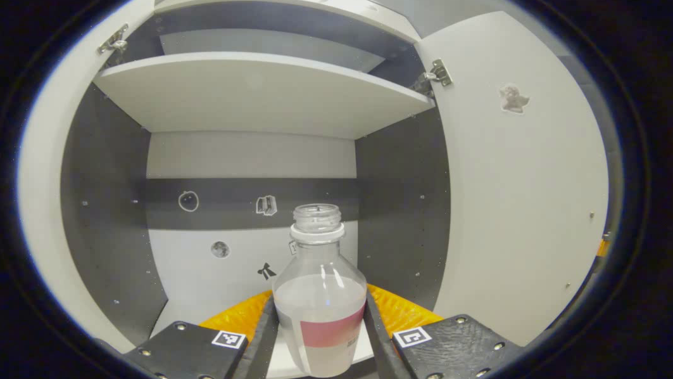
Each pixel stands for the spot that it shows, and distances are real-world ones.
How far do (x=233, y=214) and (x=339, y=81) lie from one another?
0.34 meters

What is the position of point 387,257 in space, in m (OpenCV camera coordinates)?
(0.115, 0.170, 0.416)

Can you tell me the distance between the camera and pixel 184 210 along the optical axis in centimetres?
32.8

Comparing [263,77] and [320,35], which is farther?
[320,35]

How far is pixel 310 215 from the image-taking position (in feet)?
0.35

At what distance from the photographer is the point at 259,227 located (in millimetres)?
403

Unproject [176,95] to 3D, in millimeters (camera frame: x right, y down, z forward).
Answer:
(-213, -148, 183)

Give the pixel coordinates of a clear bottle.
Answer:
(319, 310)

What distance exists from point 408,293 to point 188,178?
1.722ft

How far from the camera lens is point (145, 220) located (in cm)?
27.5

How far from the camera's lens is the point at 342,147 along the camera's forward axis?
0.50 meters

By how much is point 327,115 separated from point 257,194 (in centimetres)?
23.0

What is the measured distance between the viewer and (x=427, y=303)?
297mm

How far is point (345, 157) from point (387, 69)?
266 millimetres

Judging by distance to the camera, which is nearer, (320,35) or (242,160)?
(320,35)

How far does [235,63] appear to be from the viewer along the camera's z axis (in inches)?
6.09

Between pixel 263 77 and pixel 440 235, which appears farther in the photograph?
pixel 440 235

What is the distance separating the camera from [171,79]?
0.14 meters
